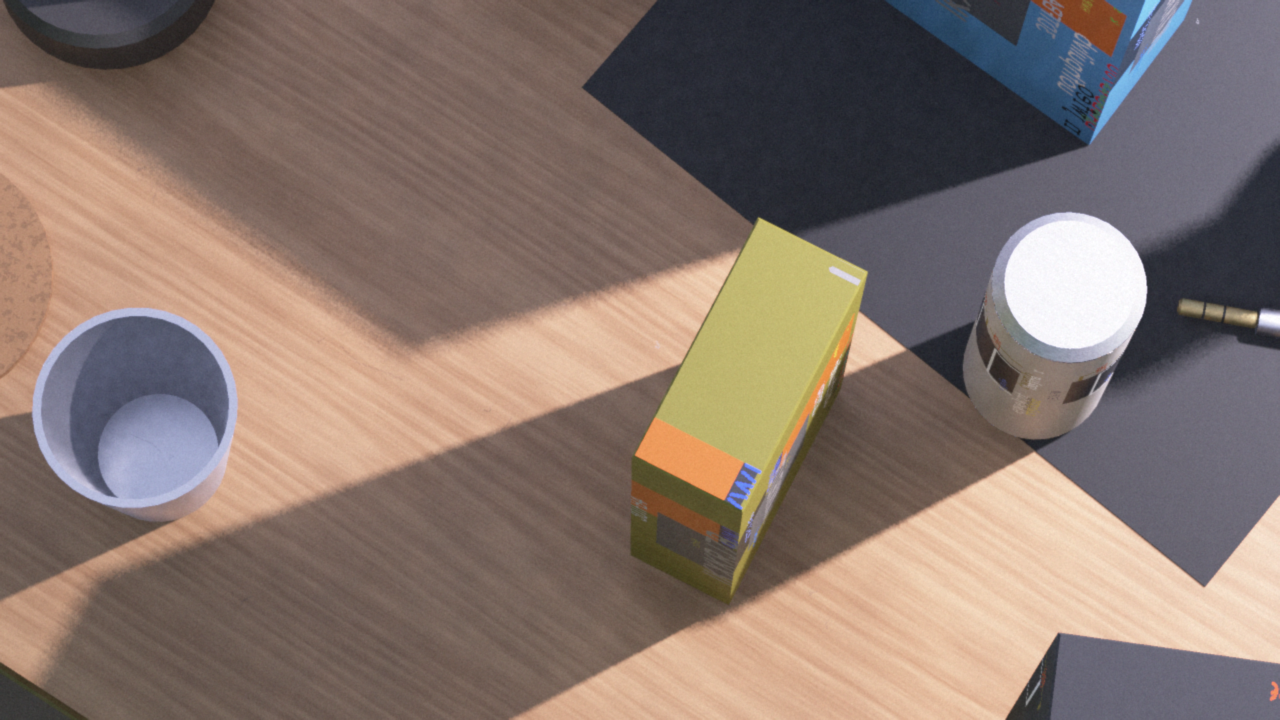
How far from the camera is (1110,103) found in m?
1.572

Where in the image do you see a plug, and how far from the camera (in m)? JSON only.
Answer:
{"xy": [1234, 316], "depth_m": 1.584}

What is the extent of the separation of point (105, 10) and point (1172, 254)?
0.408m

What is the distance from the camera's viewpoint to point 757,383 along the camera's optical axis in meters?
1.404

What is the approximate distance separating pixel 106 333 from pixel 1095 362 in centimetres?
35.0

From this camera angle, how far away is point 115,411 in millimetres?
1578

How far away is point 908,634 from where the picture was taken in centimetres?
156.6

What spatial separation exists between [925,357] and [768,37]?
0.137m

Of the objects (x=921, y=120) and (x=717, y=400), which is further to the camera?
(x=921, y=120)

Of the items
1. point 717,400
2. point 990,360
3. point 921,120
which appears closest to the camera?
point 717,400

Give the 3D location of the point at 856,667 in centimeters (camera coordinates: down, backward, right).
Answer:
(11.3, -156.3, 7.9)

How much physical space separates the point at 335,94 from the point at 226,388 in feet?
0.513

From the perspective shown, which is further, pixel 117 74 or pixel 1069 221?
pixel 117 74

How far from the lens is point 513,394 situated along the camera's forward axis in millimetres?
1586

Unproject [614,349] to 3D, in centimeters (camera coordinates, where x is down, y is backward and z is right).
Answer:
(-0.4, -159.0, -1.0)

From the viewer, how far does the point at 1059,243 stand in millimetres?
1460

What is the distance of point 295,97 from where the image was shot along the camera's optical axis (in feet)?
5.286

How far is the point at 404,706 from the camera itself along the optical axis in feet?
5.114

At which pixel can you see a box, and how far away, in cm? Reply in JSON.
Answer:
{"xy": [743, 410], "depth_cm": 140.2}
